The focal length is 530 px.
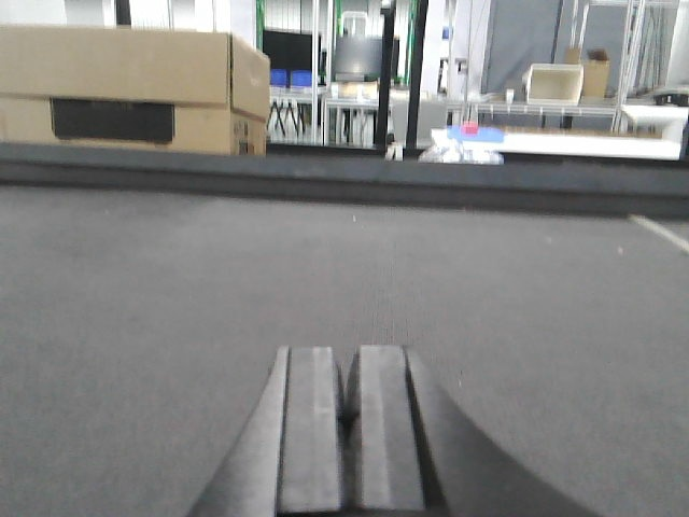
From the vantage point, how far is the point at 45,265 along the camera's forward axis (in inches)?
25.64

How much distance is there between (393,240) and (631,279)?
30.8 centimetres

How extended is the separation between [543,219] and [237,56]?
62.5 centimetres

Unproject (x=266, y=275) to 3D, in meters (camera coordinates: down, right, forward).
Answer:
(0.041, -0.093, 0.642)

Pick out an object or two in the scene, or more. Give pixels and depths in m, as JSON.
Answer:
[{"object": "belt", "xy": [215, 280], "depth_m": 0.620}]

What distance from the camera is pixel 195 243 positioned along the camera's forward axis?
740 millimetres

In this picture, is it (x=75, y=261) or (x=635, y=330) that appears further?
(x=75, y=261)

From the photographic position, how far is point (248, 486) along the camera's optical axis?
79mm

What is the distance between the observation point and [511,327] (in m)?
0.524

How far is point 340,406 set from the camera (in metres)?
0.097

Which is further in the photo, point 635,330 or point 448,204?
point 448,204

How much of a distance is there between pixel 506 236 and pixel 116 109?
743 mm

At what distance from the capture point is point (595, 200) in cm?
94.1

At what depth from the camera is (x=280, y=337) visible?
496 millimetres

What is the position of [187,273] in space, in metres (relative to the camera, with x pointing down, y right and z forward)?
(0.038, -0.186, 0.639)

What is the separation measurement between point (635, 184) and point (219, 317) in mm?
750

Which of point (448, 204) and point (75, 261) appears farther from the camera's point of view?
point (448, 204)

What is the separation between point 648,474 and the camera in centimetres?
33.7
